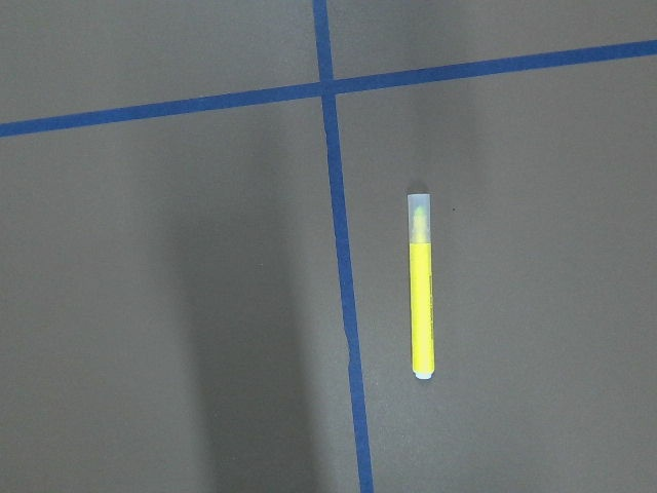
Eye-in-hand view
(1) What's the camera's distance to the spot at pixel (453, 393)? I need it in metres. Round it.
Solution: Looks like 0.35 m.
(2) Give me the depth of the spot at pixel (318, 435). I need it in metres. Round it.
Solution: 0.36 m from the camera.
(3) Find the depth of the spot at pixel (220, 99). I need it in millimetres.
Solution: Around 353 mm.
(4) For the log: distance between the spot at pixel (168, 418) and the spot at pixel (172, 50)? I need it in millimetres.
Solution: The distance is about 283 mm.
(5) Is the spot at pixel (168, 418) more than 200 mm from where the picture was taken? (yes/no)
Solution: Yes.
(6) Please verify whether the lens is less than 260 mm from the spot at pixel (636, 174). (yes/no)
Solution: No.
